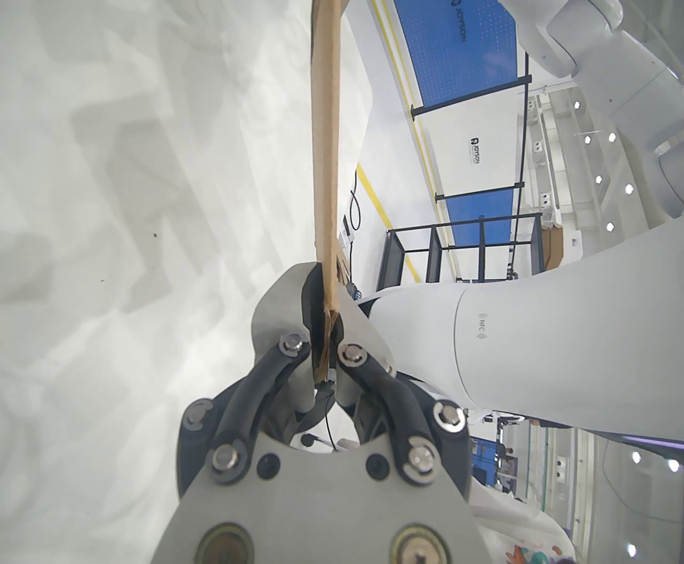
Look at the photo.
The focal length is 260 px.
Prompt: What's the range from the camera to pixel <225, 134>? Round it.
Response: 23 centimeters

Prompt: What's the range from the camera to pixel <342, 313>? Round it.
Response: 11 centimeters

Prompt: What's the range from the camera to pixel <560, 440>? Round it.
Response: 367 centimeters

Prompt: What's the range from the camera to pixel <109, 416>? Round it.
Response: 15 centimeters

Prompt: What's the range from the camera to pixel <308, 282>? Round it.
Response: 12 centimeters

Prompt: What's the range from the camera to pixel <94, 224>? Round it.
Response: 15 centimeters

